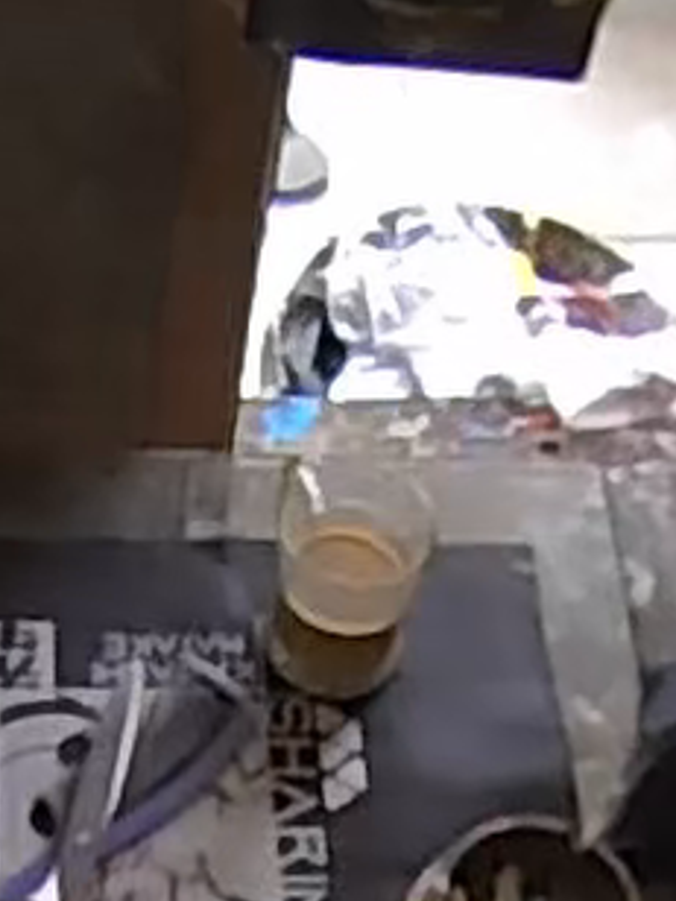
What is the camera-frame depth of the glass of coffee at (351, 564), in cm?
93.3
